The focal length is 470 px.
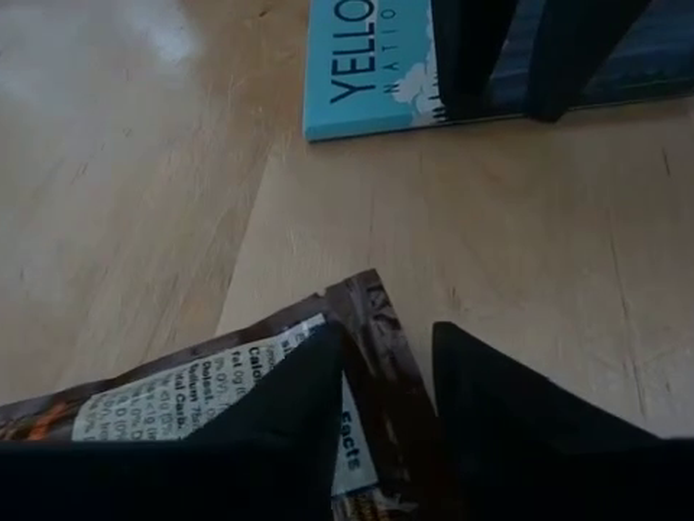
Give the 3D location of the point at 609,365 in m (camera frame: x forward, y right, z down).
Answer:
(0.100, 0.057, 0.023)

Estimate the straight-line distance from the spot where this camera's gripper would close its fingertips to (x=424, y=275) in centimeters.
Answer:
2.3

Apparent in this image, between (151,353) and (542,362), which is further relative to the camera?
(151,353)

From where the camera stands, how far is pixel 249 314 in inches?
4.96

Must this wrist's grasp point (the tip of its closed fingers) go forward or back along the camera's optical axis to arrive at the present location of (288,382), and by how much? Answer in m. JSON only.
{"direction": "back", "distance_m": 0.035}

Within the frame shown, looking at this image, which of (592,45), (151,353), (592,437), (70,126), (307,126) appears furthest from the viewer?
(70,126)

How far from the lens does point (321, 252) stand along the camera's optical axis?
0.133 meters

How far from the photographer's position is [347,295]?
0.403 ft

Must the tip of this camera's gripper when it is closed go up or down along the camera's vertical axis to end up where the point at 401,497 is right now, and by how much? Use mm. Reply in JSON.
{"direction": "down", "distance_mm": 28}

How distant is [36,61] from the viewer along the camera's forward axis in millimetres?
237

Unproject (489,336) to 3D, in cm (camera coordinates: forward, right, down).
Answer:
(10.9, 3.3, 1.8)

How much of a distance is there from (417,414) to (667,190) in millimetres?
88

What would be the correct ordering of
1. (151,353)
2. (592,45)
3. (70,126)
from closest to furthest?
1. (592,45)
2. (151,353)
3. (70,126)

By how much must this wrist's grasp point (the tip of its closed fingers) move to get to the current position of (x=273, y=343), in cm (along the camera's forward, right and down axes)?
(0.9, -2.8, 0.1)

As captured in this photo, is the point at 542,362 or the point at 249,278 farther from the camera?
the point at 249,278

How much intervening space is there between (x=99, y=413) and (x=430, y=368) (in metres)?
0.075

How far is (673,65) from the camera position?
13.8cm

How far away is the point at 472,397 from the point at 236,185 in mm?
106

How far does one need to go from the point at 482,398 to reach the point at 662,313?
0.187 ft

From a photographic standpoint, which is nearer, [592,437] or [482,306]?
[592,437]

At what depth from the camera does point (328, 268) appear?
0.129m

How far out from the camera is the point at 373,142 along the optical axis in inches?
6.04

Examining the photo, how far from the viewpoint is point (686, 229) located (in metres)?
0.114

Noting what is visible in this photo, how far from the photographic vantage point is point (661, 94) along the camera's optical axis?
13.9cm

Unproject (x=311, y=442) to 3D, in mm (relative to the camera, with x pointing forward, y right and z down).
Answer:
(68, -5, 26)

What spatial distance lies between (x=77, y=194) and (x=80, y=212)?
0.010 metres

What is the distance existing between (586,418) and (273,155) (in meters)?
0.126
